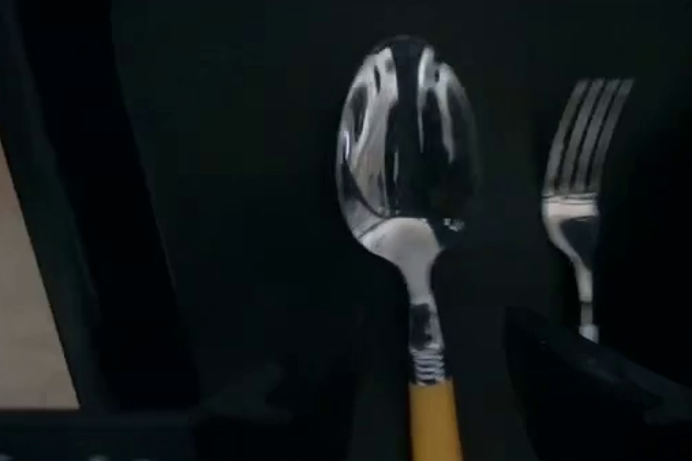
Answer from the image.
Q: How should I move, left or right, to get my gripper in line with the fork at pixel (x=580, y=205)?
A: Right.
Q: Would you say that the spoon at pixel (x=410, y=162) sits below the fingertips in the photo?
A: No.
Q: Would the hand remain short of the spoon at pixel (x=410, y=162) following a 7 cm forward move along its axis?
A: No.
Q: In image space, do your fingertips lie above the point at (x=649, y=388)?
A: Yes.
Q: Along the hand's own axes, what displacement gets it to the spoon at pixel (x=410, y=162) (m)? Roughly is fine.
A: Left by 0.01 m, up by 0.03 m, forward by 0.04 m.
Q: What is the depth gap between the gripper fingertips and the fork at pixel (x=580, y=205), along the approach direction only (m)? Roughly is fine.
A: 0.05 m.
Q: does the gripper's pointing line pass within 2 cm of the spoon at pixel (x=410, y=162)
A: No.
